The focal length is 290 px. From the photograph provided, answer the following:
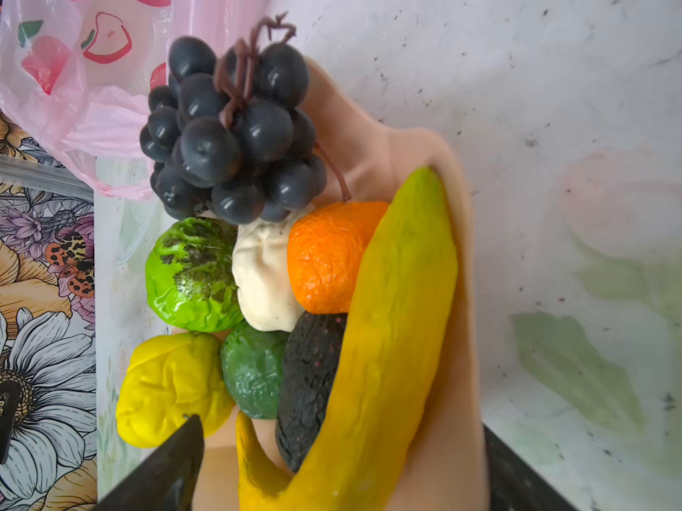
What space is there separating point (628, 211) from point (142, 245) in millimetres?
534

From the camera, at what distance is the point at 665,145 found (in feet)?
0.362

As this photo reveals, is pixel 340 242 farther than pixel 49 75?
No

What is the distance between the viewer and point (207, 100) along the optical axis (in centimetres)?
9.6

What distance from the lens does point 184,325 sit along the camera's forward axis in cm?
16.6

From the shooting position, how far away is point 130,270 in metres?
0.466

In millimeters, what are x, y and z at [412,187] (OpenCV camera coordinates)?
(20, -18, 83)

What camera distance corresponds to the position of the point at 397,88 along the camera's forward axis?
0.593ft

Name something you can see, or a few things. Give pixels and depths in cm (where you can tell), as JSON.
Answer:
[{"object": "banana", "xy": [394, 331], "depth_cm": 7.3}, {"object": "peach dish", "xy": [363, 128]}]

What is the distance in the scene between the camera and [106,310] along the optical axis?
1.777ft

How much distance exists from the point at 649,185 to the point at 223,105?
155 mm

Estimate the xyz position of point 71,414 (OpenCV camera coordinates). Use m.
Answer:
(-0.556, 0.305, 0.554)

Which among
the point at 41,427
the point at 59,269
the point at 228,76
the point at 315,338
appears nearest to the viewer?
the point at 228,76

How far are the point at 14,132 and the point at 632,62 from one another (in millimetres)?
901

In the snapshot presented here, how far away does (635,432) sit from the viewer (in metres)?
0.106

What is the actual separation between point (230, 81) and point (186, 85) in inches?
0.67

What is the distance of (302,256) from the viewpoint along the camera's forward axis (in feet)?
0.364
